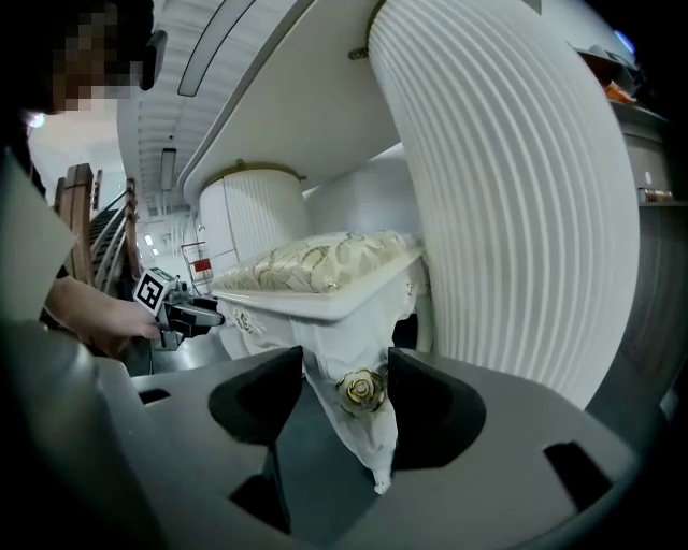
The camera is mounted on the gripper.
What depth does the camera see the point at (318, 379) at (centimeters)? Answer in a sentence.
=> Measured from the camera, the point at (318, 379) is 8 cm away.
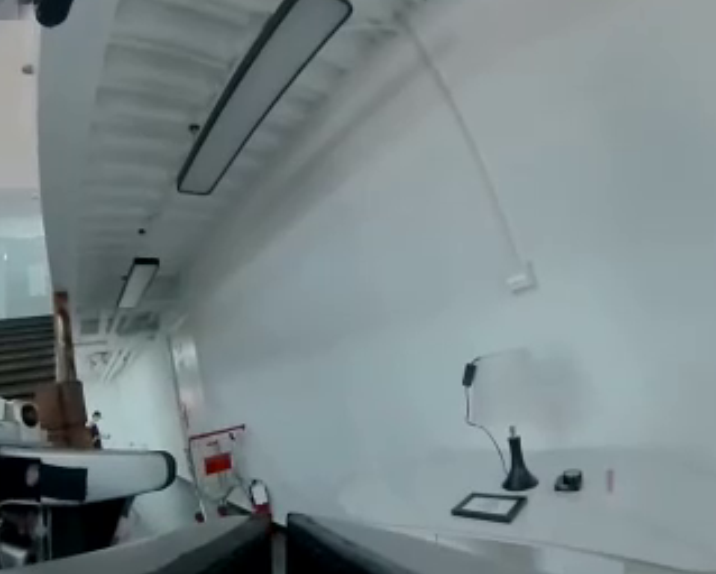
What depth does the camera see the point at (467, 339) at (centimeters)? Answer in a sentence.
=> Measured from the camera, the point at (467, 339) is 126 cm away.
